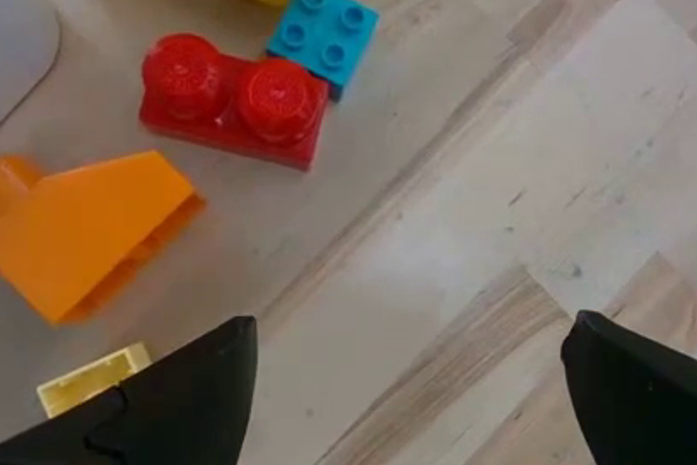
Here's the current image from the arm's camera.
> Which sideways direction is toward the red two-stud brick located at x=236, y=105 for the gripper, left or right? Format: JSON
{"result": "left"}
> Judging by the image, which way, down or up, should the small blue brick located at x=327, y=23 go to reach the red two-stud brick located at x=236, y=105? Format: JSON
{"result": "down"}
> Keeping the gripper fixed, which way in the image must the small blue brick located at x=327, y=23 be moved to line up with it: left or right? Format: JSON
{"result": "right"}
